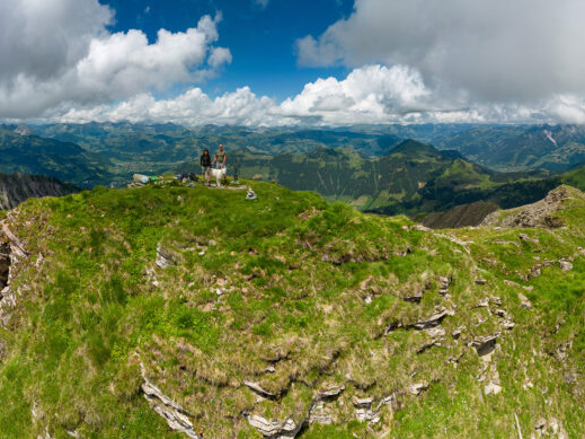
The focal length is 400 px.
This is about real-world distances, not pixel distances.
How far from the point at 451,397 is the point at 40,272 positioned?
30.3m

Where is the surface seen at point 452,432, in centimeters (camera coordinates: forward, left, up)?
(2733, -975, -1361)

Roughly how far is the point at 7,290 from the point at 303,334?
905 inches

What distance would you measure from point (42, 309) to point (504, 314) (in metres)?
35.5

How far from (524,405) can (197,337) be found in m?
24.8

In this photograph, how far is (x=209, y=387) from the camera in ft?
76.0

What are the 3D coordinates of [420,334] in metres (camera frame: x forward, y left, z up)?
(28.84, -8.30, -7.86)

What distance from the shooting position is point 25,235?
28261 millimetres

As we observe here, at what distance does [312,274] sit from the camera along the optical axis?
28.5 metres

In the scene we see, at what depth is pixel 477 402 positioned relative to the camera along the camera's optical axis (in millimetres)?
29558

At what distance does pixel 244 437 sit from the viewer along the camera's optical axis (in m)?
22.8

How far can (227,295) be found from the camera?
1041 inches

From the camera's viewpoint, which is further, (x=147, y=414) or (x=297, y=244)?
(x=297, y=244)

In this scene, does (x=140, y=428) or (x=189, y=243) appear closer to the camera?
(x=140, y=428)

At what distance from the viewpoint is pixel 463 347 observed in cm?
3061

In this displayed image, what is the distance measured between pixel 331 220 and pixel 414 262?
6.61 meters

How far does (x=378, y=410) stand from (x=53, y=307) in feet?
74.8

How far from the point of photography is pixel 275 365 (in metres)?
24.1

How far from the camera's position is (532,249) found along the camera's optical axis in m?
50.2

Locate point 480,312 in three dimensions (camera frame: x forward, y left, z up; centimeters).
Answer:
(3211, -1337, -687)

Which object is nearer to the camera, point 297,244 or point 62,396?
point 62,396
